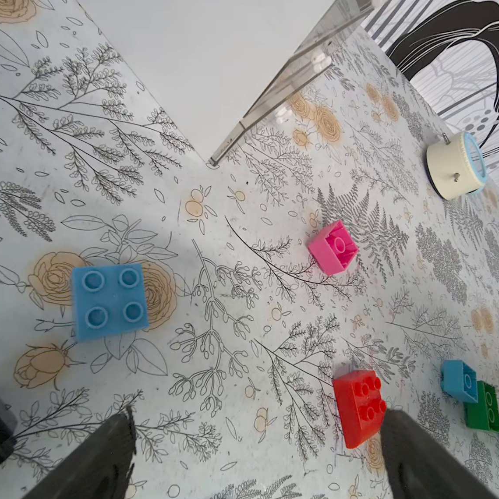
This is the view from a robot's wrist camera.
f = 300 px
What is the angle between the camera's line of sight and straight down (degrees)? approximately 38°
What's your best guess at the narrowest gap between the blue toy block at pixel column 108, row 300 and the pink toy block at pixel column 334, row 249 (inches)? approximately 6 inches
